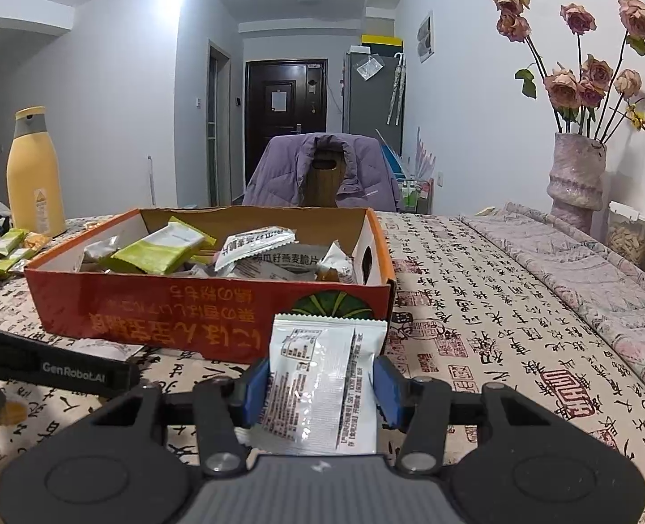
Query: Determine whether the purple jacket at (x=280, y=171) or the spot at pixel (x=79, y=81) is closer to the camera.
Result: Pretty sure it's the purple jacket at (x=280, y=171).
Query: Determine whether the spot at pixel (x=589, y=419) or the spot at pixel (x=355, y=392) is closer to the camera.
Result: Pretty sure it's the spot at pixel (x=355, y=392).
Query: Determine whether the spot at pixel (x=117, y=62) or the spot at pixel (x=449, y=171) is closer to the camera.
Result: Pretty sure it's the spot at pixel (x=449, y=171).
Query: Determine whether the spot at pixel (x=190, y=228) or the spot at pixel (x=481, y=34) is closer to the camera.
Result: Pretty sure it's the spot at pixel (x=190, y=228).
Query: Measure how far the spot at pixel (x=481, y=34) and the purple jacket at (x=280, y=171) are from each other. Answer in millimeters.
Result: 1104 millimetres
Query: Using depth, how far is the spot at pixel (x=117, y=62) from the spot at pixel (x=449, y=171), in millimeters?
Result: Around 2904 millimetres, point to point.
